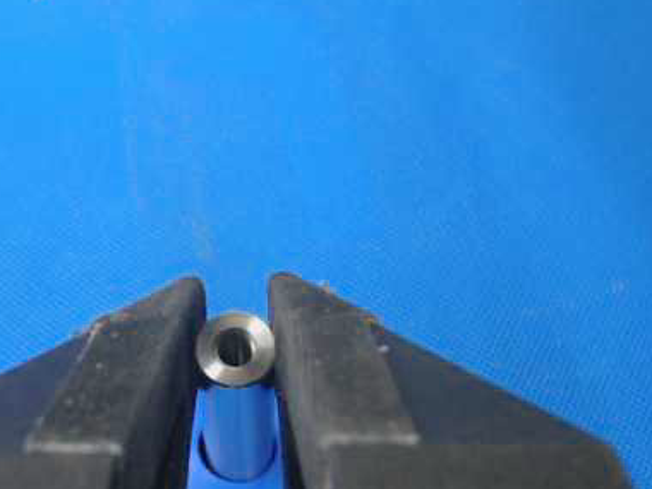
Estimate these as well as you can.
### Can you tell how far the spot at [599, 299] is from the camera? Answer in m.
0.264

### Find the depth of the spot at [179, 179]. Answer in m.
0.269

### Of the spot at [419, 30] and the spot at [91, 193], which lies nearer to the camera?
spot at [91, 193]

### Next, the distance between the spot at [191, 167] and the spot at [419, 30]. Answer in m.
0.078

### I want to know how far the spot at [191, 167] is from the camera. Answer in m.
0.272

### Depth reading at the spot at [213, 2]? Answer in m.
0.304

